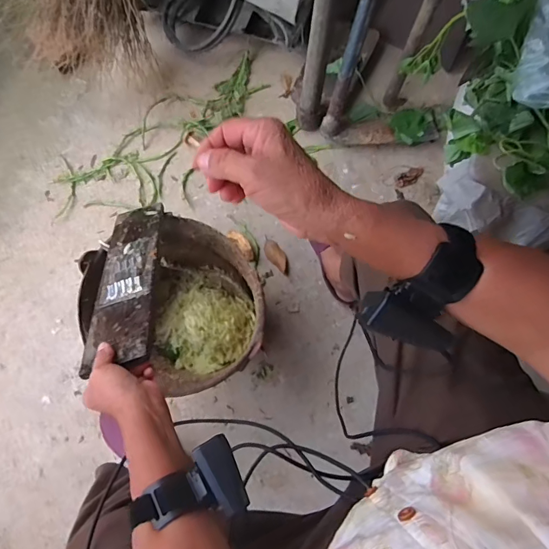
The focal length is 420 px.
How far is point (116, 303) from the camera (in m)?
0.606
